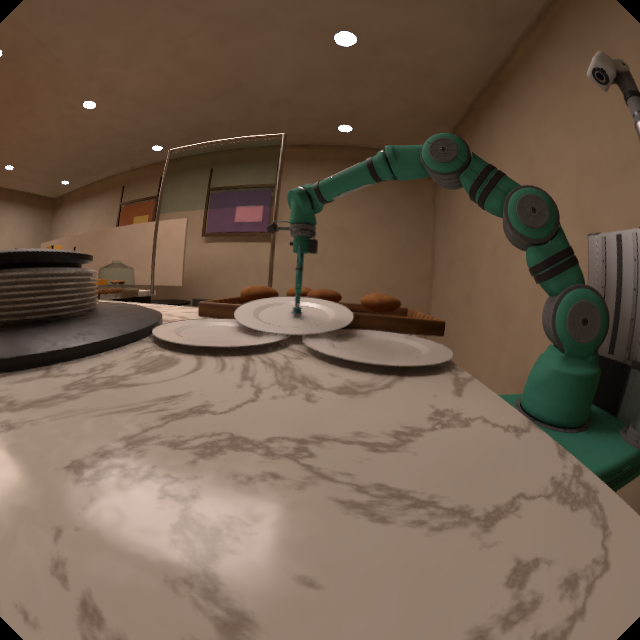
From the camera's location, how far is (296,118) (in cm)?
267.5

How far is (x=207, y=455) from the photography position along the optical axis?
167 millimetres

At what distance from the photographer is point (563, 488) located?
0.108 metres

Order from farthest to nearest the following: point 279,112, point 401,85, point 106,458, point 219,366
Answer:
point 279,112, point 401,85, point 219,366, point 106,458

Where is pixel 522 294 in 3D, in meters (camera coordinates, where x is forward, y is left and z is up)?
(1.503, -1.463, 0.184)

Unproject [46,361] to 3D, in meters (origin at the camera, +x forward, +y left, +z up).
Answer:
(0.236, 0.409, -0.062)

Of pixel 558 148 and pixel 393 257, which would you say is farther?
pixel 393 257

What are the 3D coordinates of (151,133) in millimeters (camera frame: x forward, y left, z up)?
(2595, 2460, 2723)

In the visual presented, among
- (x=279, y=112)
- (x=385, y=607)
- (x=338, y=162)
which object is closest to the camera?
(x=385, y=607)

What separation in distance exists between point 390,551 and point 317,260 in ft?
12.008

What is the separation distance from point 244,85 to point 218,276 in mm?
2702

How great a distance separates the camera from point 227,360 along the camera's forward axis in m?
0.400

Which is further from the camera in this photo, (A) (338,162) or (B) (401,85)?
(A) (338,162)

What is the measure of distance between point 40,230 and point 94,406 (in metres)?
8.019

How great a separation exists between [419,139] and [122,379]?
13.087ft

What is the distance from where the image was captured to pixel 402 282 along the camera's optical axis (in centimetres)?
357.6

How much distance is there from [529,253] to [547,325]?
0.427 feet

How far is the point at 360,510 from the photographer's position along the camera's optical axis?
129 millimetres

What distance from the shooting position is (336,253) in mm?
3595

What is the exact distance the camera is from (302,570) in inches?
3.32

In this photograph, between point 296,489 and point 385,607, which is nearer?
point 385,607

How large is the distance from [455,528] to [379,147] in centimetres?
425.4

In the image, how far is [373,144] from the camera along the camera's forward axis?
10.567 feet
